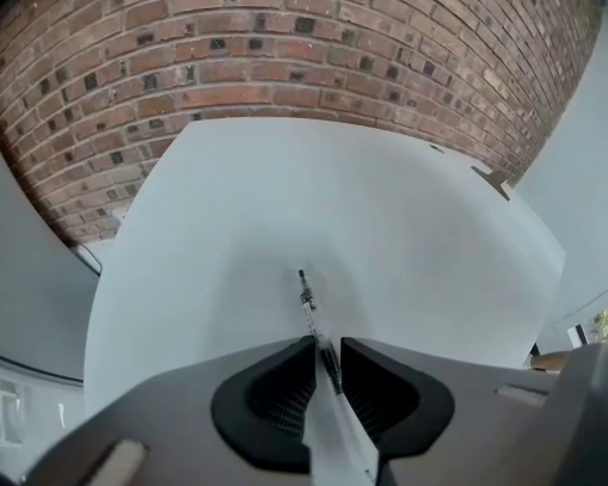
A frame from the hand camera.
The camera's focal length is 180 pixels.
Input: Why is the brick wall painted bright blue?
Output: The brick wall isn't blue; its bricks are reddish-brown with some dark ones.
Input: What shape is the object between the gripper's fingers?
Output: It is long and thin, like a stick with a narrow tip.
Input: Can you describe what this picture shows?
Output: A gripper with black fingers is at a slim pen-like object over a plain white surface, with a brick wall behind it.
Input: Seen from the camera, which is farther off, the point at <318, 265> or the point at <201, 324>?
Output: The point at <318, 265>.
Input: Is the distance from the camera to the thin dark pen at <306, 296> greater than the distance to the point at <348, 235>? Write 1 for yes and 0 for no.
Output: 0
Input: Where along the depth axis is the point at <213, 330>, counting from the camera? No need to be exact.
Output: 11 cm.
